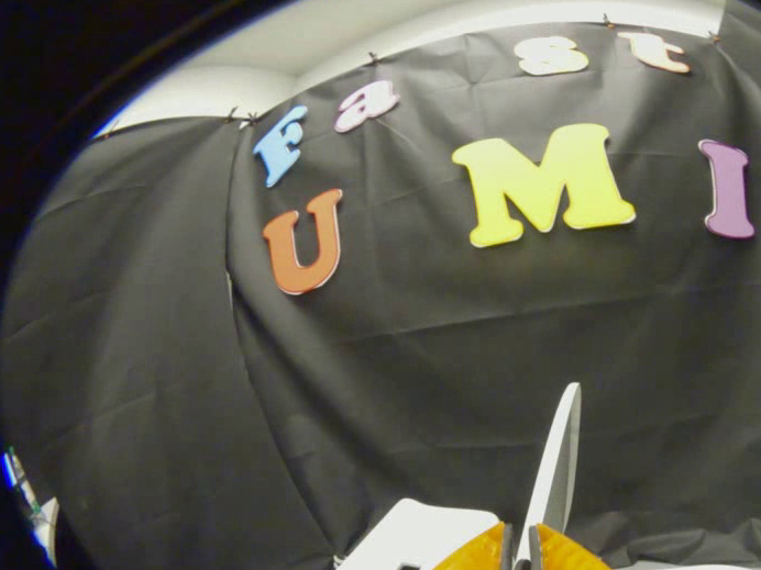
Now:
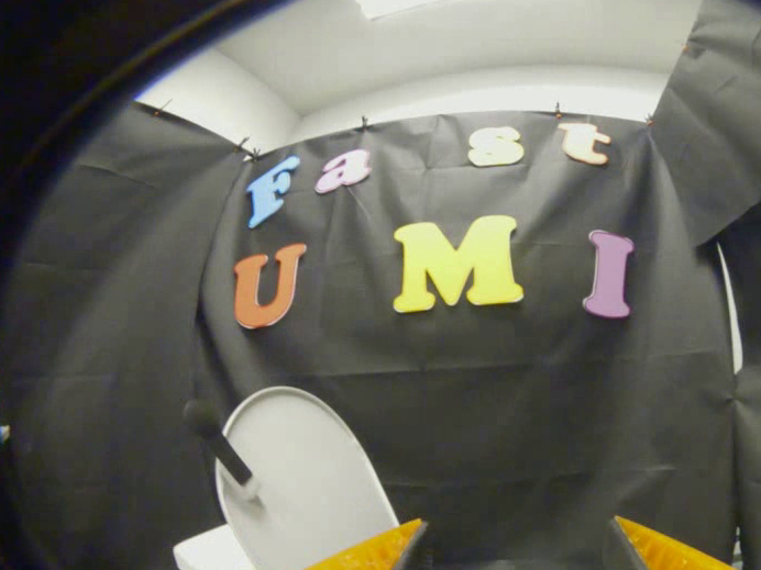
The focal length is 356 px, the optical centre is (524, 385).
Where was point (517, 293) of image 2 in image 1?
[627, 212]
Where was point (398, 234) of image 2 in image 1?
[457, 156]
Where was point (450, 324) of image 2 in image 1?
[546, 256]
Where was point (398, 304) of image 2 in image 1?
[476, 238]
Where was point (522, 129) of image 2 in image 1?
[576, 38]
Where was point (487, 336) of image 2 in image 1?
[594, 267]
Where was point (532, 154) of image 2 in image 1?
[599, 61]
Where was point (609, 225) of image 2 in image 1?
[716, 135]
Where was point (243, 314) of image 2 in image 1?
[286, 280]
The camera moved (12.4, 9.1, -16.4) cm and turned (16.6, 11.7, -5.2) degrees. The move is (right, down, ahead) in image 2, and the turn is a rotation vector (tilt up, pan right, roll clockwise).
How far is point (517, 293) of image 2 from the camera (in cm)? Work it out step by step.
Match in image 1: (627, 212)
Lens distortion: too large to triangulate
Depth by eye ≈ 100.3 cm
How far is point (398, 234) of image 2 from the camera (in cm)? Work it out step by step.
Match in image 1: (457, 156)
Lens distortion: too large to triangulate
Depth by eye ≈ 99.3 cm
